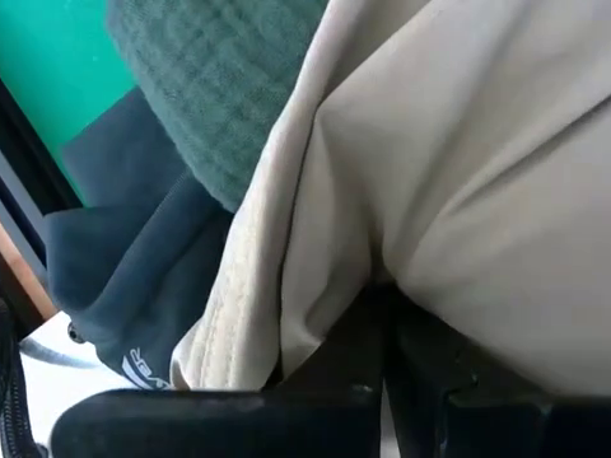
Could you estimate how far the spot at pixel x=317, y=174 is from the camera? around 9.2cm
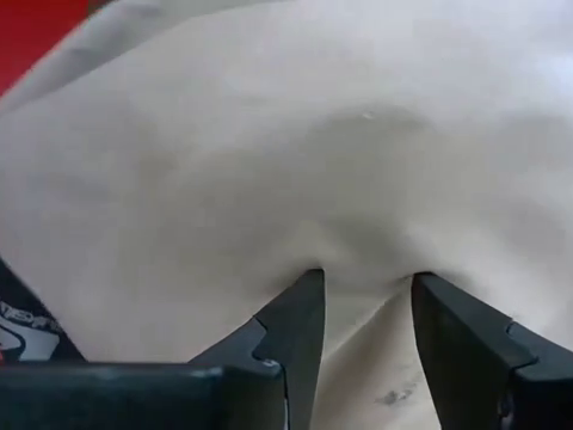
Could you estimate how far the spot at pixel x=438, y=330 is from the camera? around 8.0cm
